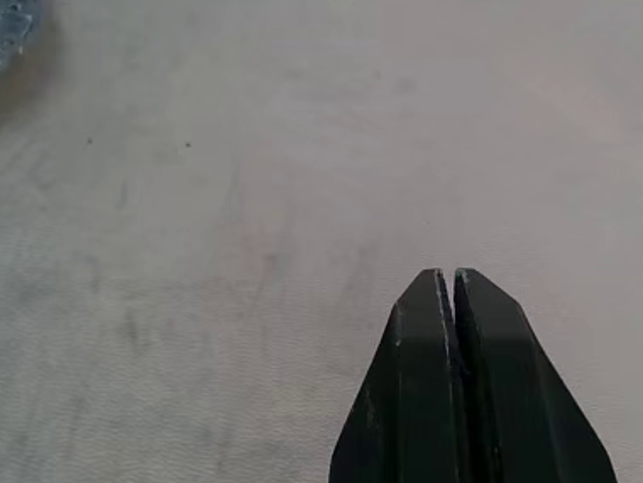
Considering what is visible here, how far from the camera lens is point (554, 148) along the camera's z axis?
0.212 m

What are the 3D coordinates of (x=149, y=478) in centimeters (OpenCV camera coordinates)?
(-3.3, 4.5, 13.4)

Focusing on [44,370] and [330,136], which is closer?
[44,370]

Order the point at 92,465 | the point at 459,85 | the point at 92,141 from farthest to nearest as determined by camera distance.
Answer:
the point at 459,85, the point at 92,141, the point at 92,465

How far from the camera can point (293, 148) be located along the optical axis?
18.8cm

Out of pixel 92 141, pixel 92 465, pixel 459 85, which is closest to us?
pixel 92 465

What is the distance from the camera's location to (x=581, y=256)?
18.8 centimetres

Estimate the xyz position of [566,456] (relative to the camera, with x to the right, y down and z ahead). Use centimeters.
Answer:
(2.4, 2.1, 6.6)

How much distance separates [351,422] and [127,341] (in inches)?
3.43

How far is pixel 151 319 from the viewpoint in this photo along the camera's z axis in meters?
0.152

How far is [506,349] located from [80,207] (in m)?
0.119

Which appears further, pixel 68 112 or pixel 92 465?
pixel 68 112

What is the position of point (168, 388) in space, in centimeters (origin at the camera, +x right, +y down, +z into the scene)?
(-3.2, 3.1, 14.4)

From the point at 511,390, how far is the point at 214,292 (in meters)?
0.098

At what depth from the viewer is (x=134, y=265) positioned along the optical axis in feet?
0.519

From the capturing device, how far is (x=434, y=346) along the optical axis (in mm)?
78

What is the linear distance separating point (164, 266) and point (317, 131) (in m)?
0.061

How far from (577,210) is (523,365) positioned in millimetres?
137

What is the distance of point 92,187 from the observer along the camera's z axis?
166 mm

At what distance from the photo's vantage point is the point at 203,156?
0.179 meters

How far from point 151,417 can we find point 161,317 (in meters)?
0.022

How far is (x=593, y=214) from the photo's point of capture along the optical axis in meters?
0.200

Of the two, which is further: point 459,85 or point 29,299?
point 459,85
